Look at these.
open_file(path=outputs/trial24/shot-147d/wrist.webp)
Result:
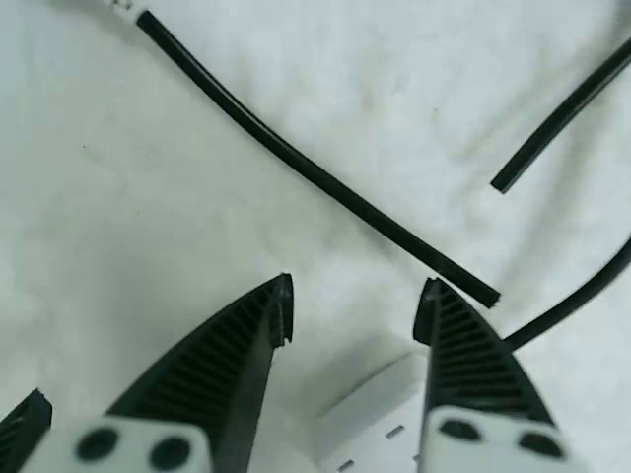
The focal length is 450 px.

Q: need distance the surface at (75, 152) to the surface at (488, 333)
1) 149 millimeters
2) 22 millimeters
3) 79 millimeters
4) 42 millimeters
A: 1)
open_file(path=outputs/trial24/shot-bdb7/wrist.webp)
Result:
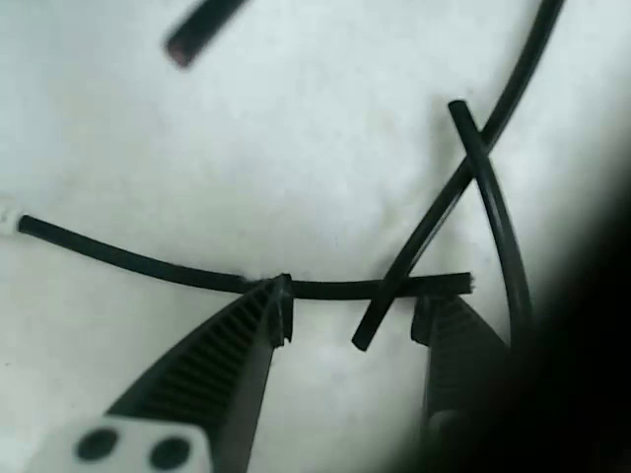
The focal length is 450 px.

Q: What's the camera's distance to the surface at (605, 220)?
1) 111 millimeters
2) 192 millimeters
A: 1)
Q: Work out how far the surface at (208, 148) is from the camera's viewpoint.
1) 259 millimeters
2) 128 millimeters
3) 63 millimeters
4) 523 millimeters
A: 2)
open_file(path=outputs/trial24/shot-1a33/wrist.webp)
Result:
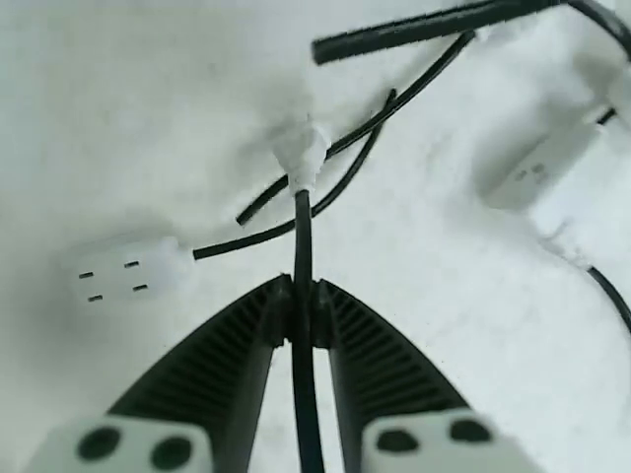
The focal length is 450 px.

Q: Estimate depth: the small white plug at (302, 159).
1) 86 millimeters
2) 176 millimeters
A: 2)
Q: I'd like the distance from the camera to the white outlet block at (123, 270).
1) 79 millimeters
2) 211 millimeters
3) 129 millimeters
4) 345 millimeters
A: 2)
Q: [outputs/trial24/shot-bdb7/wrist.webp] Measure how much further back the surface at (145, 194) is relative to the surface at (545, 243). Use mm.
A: 21 millimeters
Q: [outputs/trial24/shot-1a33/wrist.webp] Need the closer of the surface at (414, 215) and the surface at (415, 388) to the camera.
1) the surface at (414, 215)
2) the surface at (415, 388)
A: 2)
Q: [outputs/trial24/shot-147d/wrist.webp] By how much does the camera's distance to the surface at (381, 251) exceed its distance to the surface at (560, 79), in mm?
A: 27 millimeters
